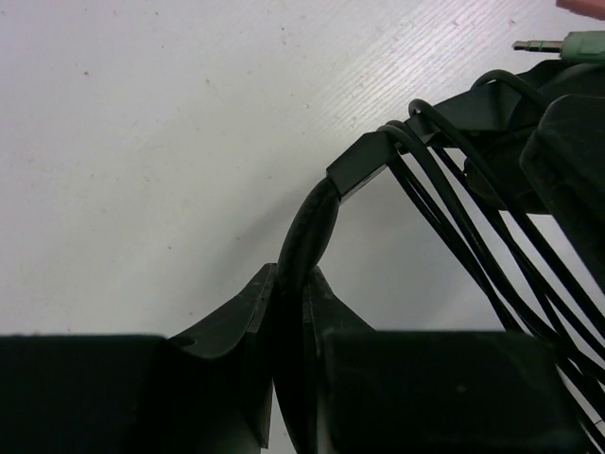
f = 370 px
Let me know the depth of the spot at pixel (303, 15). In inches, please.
10.9
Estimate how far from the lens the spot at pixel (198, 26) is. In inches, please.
11.2
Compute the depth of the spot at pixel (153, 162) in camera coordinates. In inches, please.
12.2
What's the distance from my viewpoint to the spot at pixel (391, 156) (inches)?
4.9
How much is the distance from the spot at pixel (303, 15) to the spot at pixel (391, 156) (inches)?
8.1
